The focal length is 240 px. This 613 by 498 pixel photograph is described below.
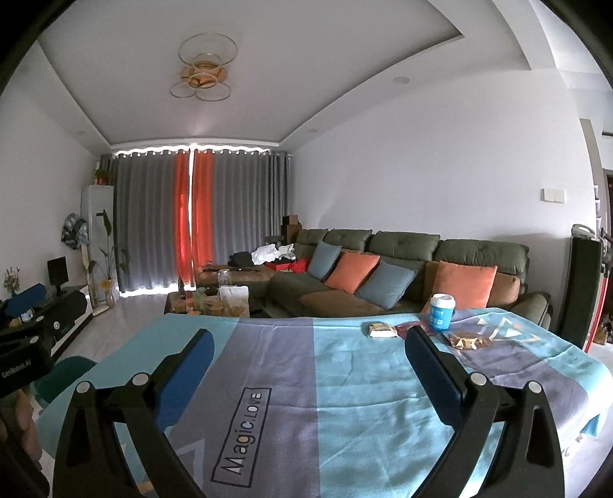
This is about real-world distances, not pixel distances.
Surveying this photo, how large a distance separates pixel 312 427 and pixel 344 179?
291.5cm

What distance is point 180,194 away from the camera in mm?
3236

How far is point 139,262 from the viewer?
3048mm

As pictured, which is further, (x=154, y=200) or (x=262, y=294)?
(x=154, y=200)

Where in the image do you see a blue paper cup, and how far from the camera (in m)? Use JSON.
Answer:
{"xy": [441, 311], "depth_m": 0.446}

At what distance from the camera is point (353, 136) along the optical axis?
2567 mm

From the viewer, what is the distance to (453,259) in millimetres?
1404

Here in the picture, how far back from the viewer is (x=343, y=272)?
6.847 ft

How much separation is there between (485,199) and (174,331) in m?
1.933

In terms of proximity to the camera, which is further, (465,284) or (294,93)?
(294,93)

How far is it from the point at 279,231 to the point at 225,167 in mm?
1478

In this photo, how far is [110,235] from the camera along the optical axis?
8.188 ft

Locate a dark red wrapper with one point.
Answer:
(409,328)

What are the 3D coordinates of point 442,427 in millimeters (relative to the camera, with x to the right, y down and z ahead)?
(153, 185, 191)

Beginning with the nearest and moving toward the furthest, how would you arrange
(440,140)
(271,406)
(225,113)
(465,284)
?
1. (271,406)
2. (465,284)
3. (440,140)
4. (225,113)

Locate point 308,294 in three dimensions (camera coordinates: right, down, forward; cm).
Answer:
(-0.5, 23.0, 190.0)

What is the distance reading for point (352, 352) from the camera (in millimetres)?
402

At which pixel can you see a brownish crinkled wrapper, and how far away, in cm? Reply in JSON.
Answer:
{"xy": [466, 340], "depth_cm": 36.1}

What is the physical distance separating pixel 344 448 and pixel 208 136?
395.2 centimetres

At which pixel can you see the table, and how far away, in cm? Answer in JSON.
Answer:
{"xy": [345, 383], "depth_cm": 31.1}

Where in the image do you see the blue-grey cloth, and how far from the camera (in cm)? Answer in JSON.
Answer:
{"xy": [268, 368], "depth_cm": 34.9}

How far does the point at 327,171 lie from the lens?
10.139 ft

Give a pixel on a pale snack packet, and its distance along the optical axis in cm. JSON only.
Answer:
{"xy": [380, 330], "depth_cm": 46.2}
